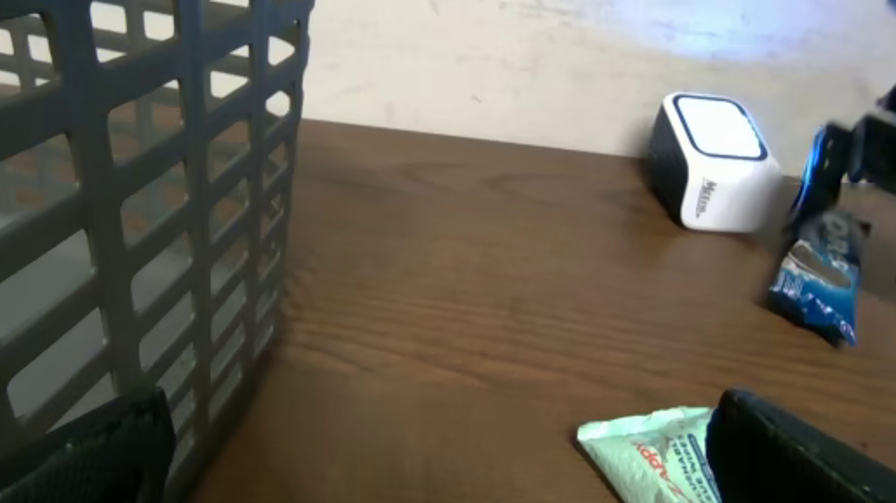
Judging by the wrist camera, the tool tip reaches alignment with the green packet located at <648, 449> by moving down.
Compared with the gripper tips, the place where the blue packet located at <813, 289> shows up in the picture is higher.
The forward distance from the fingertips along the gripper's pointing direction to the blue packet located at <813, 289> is 26.0 cm.
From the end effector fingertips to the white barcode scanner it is 44.7 cm.
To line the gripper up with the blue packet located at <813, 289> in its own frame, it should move 26.4 cm to the right and 14.4 cm down.
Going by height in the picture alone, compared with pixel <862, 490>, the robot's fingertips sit higher.
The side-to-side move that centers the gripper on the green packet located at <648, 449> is 10.3 cm to the right.
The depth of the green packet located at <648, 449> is 27.0 cm.
